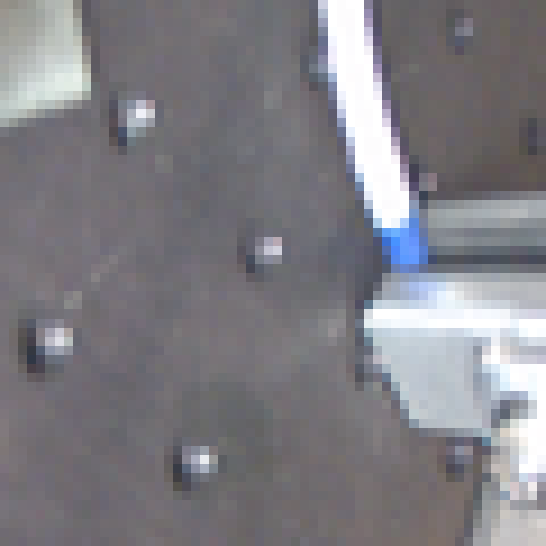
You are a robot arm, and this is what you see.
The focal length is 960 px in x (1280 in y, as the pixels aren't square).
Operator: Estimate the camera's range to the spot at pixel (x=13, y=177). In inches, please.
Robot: 4.2 in.
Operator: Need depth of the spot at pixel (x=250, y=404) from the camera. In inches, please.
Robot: 5.1 in.
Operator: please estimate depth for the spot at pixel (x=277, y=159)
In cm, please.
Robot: 13.4 cm.
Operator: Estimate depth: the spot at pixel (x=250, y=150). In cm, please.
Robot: 13.0 cm.
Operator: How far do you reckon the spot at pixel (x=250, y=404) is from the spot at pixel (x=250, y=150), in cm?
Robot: 2.6 cm.
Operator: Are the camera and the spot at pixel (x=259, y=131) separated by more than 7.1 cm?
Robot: Yes.
